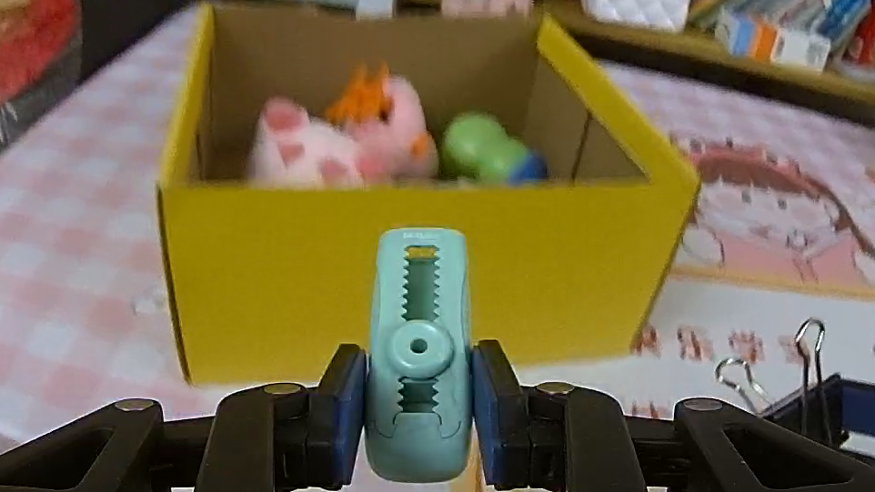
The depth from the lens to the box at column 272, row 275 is 0.275 meters.
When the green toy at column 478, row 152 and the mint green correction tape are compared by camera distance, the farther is the green toy.
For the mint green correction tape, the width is 0.020 meters.
